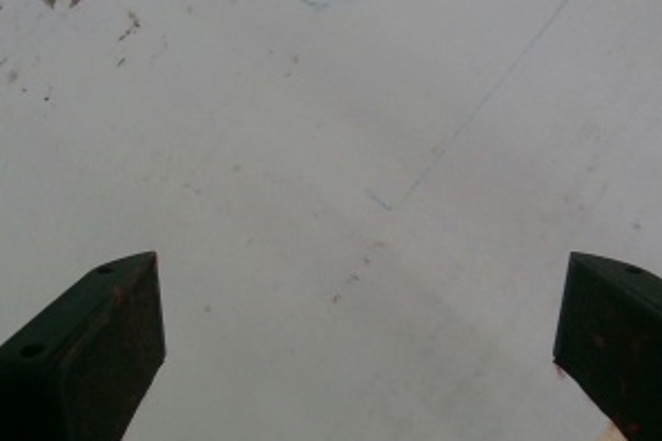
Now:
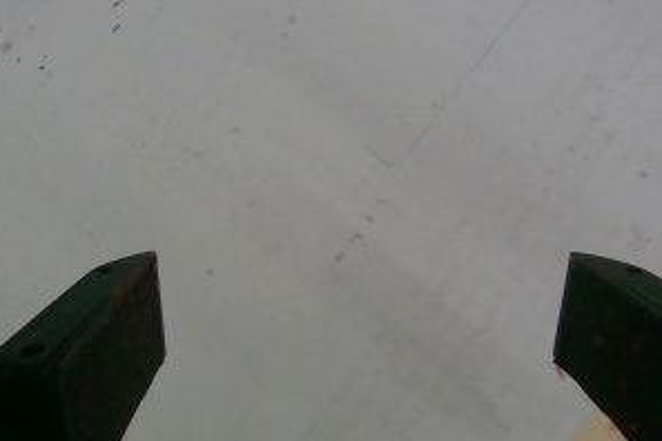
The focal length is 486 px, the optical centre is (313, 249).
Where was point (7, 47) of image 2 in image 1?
[13, 77]
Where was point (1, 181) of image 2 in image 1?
[3, 211]
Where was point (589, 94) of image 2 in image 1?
[587, 144]
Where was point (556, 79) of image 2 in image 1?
[554, 128]
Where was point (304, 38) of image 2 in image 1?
[307, 79]
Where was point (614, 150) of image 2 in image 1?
[609, 201]
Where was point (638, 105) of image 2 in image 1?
[635, 157]
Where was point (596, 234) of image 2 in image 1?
hidden
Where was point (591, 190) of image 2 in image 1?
[586, 240]
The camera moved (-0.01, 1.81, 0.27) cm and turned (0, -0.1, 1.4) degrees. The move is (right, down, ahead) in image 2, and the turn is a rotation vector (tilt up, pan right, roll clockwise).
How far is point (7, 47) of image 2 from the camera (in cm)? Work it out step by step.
In image 1: (13, 77)
Lens distortion: small
Without the rotation = (13, 77) rotated by (0, 0.1, -1.4) degrees = (10, 85)
Shift in y = 85 − 47 = 38 px
Pixels from centre = 85 − 249 = -164 px
Depth = (focal length × move down − pixels from centre × move ahead) ÷ shift = (486 × 1.81 − (-164) × 0.27) ÷ 38 = (879.66 − (-44.28)) ÷ 38 = 923.94 ÷ 38 = 24.3 cm
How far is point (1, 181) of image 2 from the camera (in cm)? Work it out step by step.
In image 1: (3, 211)
Lens distortion: small
Without the rotation = (3, 211) rotated by (0, 0.1, -1.4) degrees = (3, 219)
Shift in y = 219 − 181 = 38 px
Pixels from centre = 219 − 249 = -30 px
Depth = (focal length × move down − pixels from centre × move ahead) ÷ shift = (486 × 1.81 − (-30) × 0.27) ÷ 38 = (879.66 − (-8.1)) ÷ 38 = 887.76 ÷ 38 = 23.4 cm
